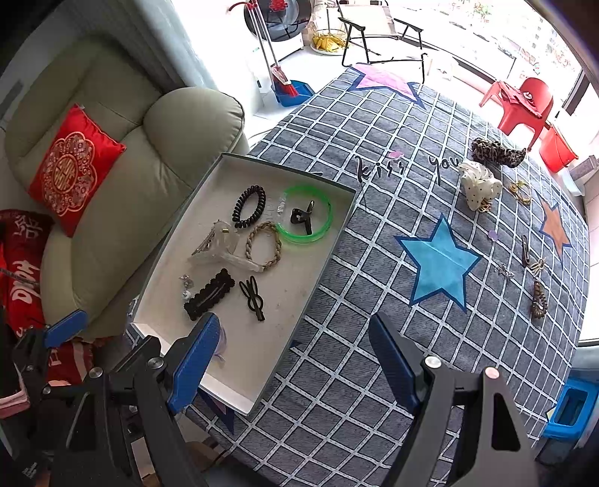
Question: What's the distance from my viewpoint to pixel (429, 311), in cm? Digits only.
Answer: 24.2

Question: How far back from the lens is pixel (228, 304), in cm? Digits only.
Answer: 28.0

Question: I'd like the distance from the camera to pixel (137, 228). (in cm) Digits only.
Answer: 50.4

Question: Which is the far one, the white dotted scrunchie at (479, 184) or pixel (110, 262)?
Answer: pixel (110, 262)

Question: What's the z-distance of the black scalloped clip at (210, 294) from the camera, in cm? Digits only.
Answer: 28.1

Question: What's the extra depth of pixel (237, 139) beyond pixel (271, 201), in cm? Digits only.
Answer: 20.9

